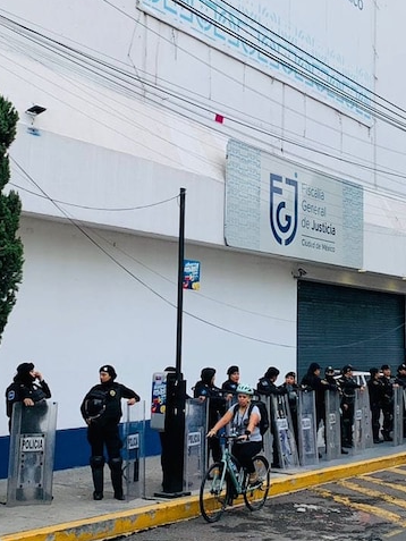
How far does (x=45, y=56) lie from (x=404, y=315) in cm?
1708

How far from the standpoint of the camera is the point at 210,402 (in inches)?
520

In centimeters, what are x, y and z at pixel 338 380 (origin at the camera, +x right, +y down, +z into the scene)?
(273, 220, 1870)

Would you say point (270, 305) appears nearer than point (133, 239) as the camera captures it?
No

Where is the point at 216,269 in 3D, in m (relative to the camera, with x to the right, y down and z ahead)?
(0.26, -0.04, 18.63)

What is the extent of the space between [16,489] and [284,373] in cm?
1063

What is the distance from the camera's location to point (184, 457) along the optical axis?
1231 cm

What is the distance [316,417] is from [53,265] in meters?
5.89

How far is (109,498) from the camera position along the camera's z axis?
39.5ft

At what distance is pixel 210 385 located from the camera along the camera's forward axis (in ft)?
46.4

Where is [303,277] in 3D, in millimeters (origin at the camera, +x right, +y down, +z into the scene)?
(2381, 147, 21792)

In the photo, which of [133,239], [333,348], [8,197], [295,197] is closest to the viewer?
[8,197]

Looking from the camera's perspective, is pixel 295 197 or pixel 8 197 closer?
pixel 8 197

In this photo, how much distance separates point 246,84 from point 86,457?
347 inches

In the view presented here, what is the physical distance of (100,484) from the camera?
1194cm

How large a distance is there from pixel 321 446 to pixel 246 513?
18.9 ft

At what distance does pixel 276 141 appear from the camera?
68.6 feet

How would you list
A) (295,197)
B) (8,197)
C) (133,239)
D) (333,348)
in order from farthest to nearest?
(333,348) → (295,197) → (133,239) → (8,197)

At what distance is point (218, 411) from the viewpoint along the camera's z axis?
532 inches

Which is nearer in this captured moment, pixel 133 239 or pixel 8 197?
pixel 8 197

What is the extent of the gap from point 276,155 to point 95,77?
19.0 ft

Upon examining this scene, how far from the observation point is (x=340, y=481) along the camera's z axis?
1522 cm

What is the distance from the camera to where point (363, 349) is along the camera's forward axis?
25.7m
